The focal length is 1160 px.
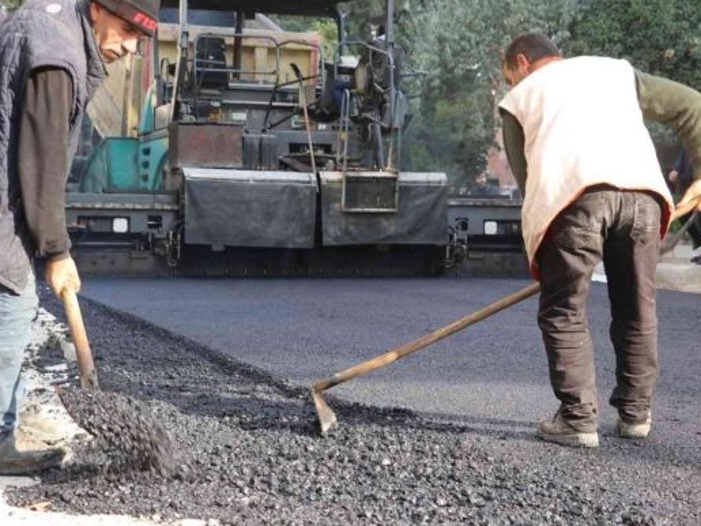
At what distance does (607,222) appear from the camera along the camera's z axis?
3.68 meters

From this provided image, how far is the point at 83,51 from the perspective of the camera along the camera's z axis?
11.1 ft

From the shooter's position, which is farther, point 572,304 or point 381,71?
point 381,71

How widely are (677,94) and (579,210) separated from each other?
1.87 ft

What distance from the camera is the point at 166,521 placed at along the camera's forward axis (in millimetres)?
2826

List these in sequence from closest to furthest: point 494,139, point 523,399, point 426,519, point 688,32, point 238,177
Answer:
point 426,519 → point 523,399 → point 238,177 → point 688,32 → point 494,139

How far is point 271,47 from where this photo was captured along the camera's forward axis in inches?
459

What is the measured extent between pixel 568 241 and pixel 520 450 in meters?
0.68

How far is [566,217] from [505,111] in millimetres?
445

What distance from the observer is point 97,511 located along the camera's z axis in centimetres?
293

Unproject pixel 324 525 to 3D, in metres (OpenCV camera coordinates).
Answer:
(-0.06, 0.63, 2.79)

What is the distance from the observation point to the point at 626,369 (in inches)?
151

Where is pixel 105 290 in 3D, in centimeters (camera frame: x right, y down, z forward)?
(-188, 21, 891)

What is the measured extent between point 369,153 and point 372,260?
1.00m

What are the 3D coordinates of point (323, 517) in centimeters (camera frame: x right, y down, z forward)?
(-7, 63, 288)

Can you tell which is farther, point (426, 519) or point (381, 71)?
point (381, 71)

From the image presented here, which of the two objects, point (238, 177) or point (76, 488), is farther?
point (238, 177)

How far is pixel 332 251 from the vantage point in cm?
1049

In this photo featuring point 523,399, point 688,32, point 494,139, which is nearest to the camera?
point 523,399

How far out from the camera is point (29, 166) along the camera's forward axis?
3.26 meters

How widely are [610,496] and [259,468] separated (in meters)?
1.00

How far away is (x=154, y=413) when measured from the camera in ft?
13.5

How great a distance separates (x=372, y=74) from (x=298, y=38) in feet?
4.42
